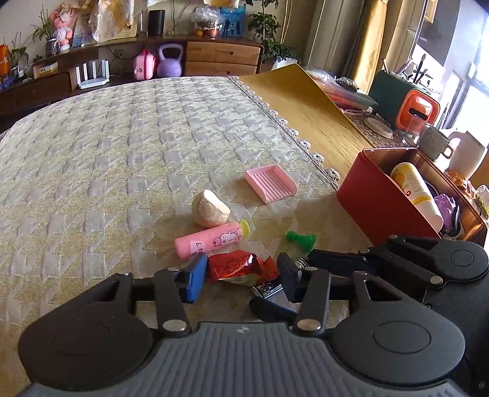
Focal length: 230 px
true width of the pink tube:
1.6 cm.
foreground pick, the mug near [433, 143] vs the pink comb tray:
The pink comb tray.
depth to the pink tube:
16.5 cm.
